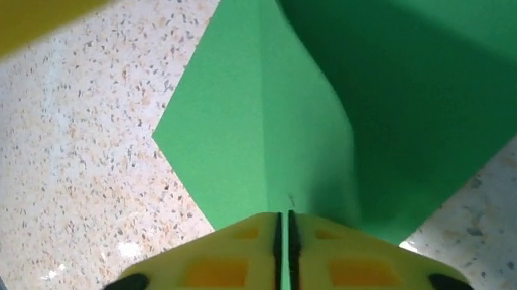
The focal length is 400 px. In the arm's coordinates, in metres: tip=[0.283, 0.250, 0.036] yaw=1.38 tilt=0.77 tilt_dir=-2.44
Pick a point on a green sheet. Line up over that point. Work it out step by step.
Green sheet: pixel (410, 4)
Where the gripper would land: (343, 204)
Offset right in the picture ≈ 0.021 m
Offset up in the picture ≈ 0.055 m
Picture right, in the arm's axes = (cos(yaw), sin(yaw)) = (cos(1.38), sin(1.38)) = (0.190, 0.982)
Picture up, in the arm's axes = (-sin(yaw), cos(yaw)) = (-0.982, 0.190)
Move = offset right · picture right + offset up · picture up = 0.021 · (0.190, 0.982) + 0.055 · (-0.982, 0.190) = (-0.050, 0.031) m
Target = tip + move = (0.283, 0.250) + (-0.050, 0.031) = (0.233, 0.281) m
Distance to move = √((-0.050)² + 0.031²) = 0.059 m
Already lined up (within 0.02 m)? 0.059 ≥ 0.02, so no
